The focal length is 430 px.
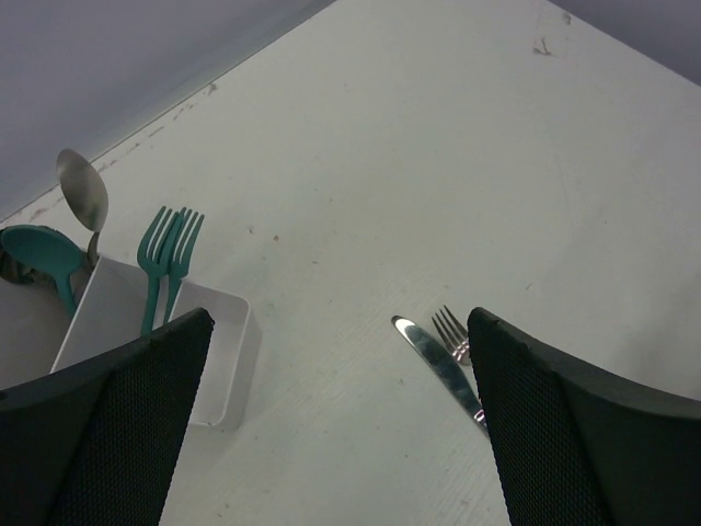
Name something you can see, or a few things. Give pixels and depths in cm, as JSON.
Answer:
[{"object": "knife", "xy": [438, 367], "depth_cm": 38.1}, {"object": "teal spoon", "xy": [38, 258], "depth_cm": 25.9}, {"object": "silver spoon", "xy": [83, 196], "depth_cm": 25.2}, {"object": "white container", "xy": [225, 345], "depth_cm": 37.5}]

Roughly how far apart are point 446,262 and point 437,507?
217mm

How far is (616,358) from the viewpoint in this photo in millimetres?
395

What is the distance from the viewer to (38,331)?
294 mm

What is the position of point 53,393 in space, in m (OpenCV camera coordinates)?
(-0.055, 0.023, 0.077)

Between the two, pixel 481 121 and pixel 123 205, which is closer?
pixel 123 205

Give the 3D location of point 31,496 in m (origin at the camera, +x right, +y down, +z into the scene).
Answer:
(-0.053, 0.038, 0.069)

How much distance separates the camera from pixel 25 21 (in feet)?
1.187

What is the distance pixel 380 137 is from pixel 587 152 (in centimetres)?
24.2

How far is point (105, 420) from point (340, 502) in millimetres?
295

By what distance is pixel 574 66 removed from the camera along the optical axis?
55.1 centimetres

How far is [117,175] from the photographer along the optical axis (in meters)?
0.445

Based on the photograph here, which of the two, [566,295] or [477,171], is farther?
[477,171]

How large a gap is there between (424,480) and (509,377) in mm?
291

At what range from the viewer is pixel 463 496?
0.342 m

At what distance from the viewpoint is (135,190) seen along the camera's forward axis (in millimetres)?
440

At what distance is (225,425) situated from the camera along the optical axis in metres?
0.324

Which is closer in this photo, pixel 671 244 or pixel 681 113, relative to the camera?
pixel 671 244
